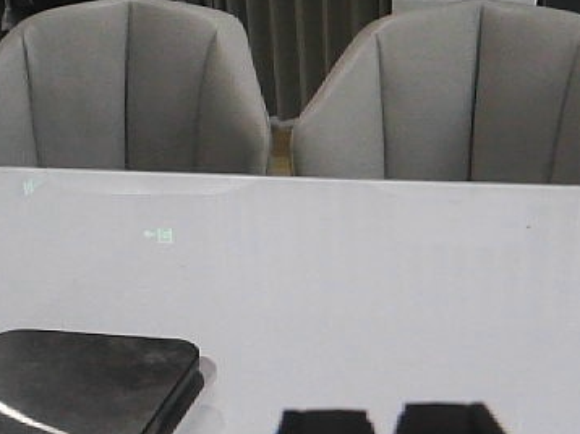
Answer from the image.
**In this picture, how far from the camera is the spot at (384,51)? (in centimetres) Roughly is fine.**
Approx. 116 cm

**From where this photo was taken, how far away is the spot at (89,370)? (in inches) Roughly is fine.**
Approx. 18 in

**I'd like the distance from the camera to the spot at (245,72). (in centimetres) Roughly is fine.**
Approx. 118 cm

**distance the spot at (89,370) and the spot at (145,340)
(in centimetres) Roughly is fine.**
Approx. 4 cm

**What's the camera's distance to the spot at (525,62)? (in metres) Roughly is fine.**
Approx. 1.11 m

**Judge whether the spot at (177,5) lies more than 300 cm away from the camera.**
No

